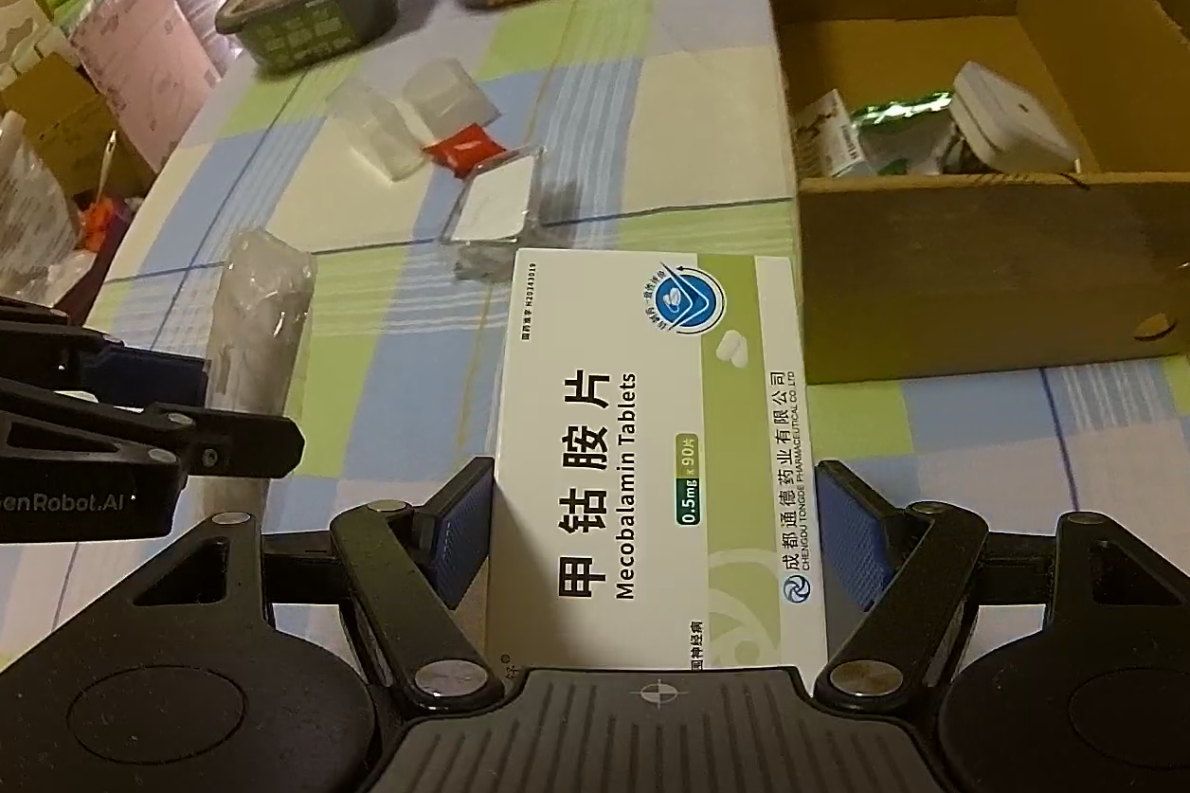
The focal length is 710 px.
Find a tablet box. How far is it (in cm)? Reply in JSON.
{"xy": [651, 445], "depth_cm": 13.5}
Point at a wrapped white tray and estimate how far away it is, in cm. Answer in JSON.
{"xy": [495, 204], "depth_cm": 41.3}
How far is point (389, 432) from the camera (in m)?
0.362
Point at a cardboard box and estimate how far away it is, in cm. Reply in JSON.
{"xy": [1020, 227], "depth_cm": 24.3}
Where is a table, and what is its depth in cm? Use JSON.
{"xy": [660, 104], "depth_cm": 49.0}
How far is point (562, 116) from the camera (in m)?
0.505
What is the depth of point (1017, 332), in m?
0.292
